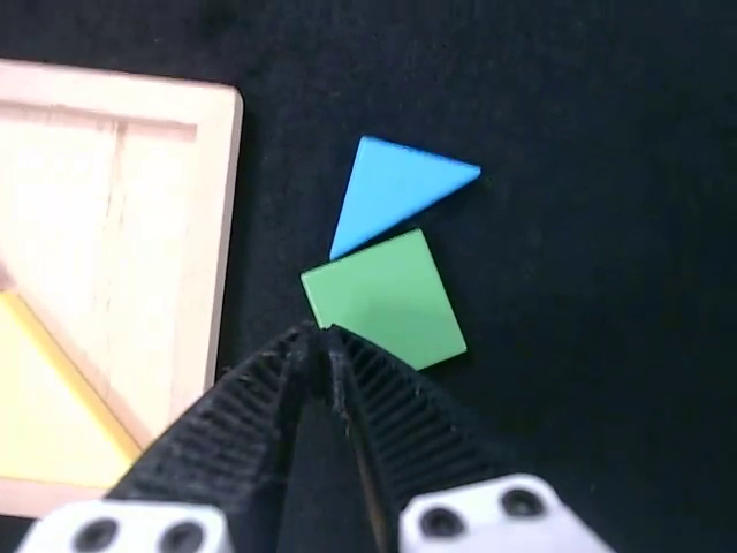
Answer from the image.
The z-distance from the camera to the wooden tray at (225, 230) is 15 cm.
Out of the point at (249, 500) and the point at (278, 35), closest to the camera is the point at (249, 500).
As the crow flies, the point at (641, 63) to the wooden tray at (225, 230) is 13 cm.
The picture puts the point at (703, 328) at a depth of 15 cm.
